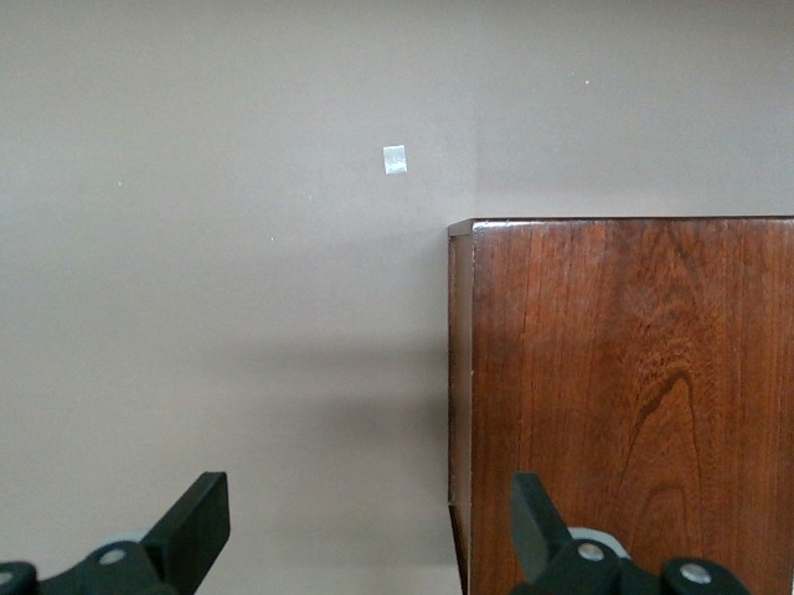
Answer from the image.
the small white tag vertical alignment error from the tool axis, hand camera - 7.2 in up
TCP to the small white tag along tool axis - 15.4 in
